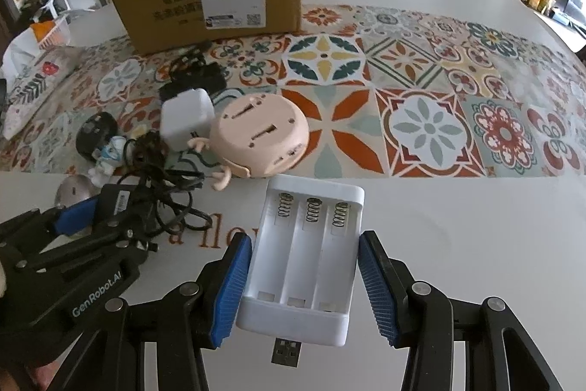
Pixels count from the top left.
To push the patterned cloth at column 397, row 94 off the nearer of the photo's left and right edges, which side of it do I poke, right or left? Left.
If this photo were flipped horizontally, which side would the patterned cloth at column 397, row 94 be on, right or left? Left.
